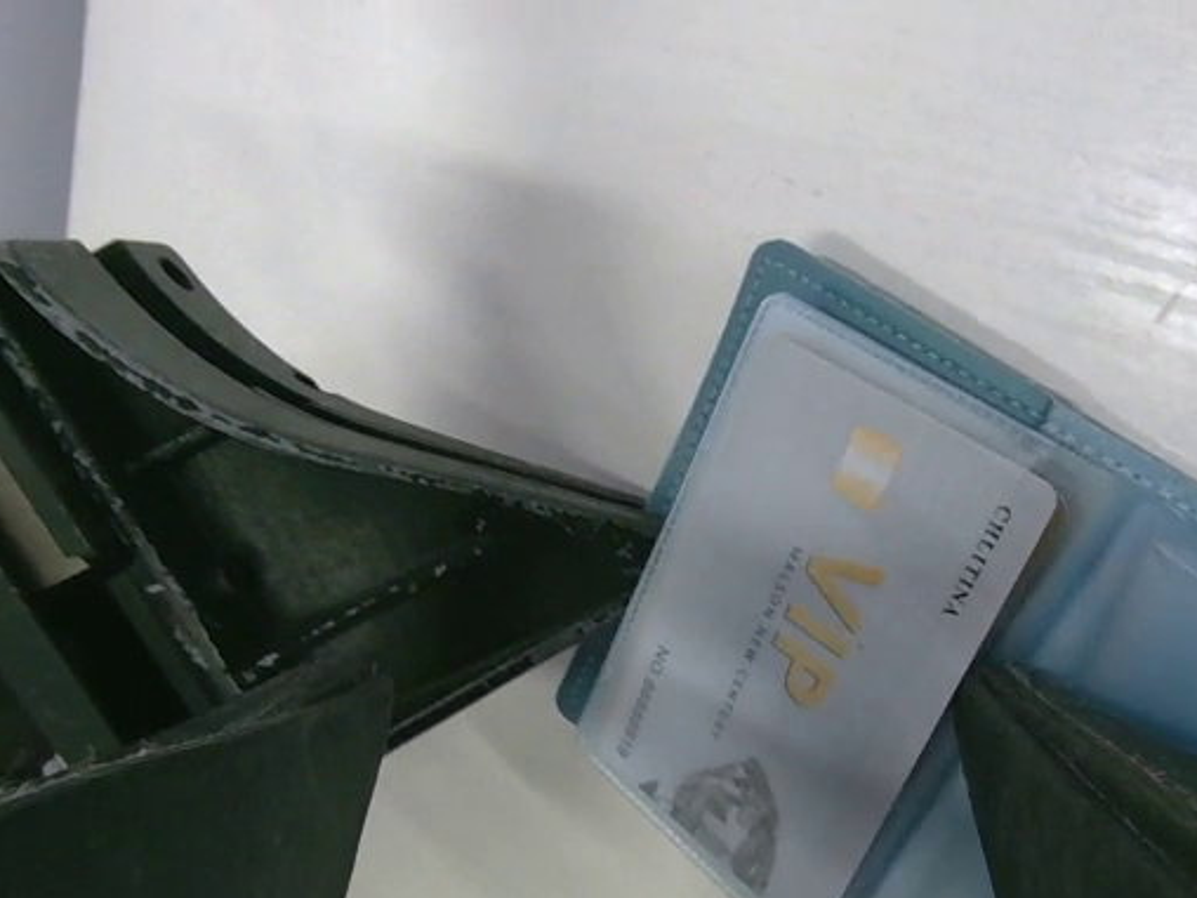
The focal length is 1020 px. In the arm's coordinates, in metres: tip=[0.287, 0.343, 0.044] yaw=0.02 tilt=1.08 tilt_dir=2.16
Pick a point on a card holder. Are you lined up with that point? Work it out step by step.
Card holder: pixel (1184, 623)
Spot straight below the gripper: (780, 669)
Error right in the picture ≈ 0.059 m
Error up in the picture ≈ 0.011 m
Picture right, in the arm's axes = (cos(yaw), sin(yaw)) = (cos(0.02), sin(0.02)) = (1.000, 0.020)
Picture up, in the arm's axes = (-sin(yaw), cos(yaw)) = (-0.020, 1.000)
Move = error right × picture right + error up × picture up = 0.059 × (1.000, 0.020) + 0.011 × (-0.020, 1.000) = (0.059, 0.012) m
Target = tip + move = (0.287, 0.343) + (0.059, 0.012) = (0.346, 0.355) m
Distance to move = √(0.059² + 0.012²) = 0.060 m
Lined up (within 0.02 m)? 0.060 ≥ 0.02, so no
